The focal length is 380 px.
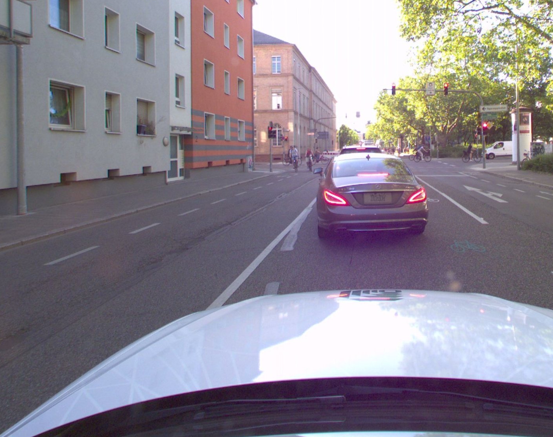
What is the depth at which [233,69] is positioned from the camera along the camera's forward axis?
2386 cm

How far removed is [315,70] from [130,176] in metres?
46.6

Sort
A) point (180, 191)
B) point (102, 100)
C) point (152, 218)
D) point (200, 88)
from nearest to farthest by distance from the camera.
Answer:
point (152, 218) → point (102, 100) → point (180, 191) → point (200, 88)

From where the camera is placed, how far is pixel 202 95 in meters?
20.1

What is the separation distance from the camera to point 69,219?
10230 mm

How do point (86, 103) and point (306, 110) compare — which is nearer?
point (86, 103)

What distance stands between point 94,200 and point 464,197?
11204 millimetres

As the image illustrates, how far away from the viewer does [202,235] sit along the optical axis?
7.84m

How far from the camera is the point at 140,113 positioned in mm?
15828

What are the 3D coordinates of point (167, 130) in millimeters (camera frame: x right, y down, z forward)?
(-4435, -3703, 17098)

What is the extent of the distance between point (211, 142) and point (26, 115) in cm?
1113

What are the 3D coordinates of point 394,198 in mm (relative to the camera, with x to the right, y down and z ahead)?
(1793, -274, 5651)

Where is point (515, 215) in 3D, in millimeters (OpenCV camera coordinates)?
(5213, 32, 7609)

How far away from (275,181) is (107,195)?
25.4 ft

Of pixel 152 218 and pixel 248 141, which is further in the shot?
pixel 248 141

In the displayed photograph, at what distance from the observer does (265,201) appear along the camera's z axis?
12.1 m

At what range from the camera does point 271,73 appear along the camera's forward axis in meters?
43.8

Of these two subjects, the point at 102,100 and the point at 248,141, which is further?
the point at 248,141

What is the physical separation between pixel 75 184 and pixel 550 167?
1928 centimetres

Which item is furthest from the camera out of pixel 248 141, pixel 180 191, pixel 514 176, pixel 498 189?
pixel 248 141

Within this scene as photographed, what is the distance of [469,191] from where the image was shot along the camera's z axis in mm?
11912

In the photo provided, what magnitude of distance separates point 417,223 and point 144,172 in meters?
12.9

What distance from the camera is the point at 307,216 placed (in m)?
8.96
